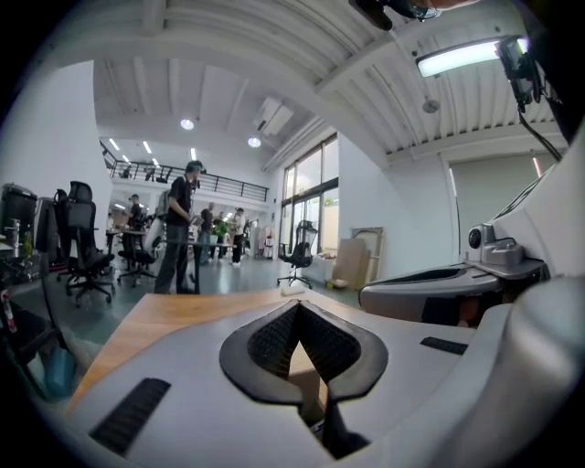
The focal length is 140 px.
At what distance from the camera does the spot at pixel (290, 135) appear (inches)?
Approximately 193.6 inches.
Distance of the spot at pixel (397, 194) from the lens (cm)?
Approximately 216.9 centimeters.
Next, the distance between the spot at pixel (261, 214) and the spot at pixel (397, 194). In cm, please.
Approximately 537.1 centimeters.
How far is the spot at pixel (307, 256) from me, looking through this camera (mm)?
Approximately 2408 millimeters.
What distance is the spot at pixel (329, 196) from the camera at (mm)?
Approximately 3931 millimeters.
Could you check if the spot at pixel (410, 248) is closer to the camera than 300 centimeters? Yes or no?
Yes.
